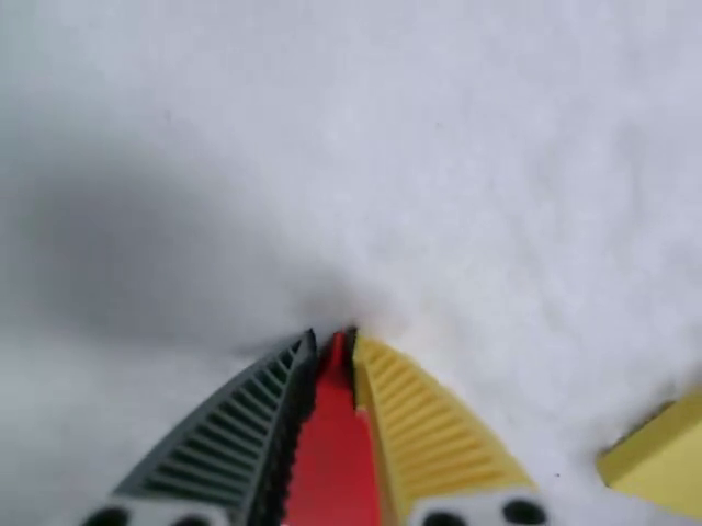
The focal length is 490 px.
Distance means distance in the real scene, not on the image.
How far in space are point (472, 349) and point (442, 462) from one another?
0.117 ft

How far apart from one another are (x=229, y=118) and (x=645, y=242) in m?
0.09

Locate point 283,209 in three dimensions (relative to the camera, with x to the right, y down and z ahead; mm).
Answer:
(-13, -10, 94)

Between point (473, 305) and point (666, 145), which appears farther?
point (473, 305)

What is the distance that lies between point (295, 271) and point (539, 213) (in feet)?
0.16

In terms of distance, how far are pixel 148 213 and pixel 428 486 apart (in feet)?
0.23

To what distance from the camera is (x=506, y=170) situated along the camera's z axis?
92 mm

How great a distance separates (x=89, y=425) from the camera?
13.0 centimetres

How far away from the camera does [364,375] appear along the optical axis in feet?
0.36

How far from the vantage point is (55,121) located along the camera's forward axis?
3.25 inches

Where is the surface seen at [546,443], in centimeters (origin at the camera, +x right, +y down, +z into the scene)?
(5.7, 5.2, 14.4)

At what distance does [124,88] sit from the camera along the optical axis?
8.0cm

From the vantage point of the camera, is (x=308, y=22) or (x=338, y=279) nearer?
(x=308, y=22)

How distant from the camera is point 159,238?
9.7cm

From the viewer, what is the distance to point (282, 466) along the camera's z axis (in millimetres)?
92

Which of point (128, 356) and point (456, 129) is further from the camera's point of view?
point (128, 356)

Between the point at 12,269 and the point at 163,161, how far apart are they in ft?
0.14

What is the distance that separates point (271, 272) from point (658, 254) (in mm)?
82

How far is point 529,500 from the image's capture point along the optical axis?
79 mm

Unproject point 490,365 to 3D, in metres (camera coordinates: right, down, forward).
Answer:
(0.035, 0.025, 0.123)

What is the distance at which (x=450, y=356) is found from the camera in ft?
0.40
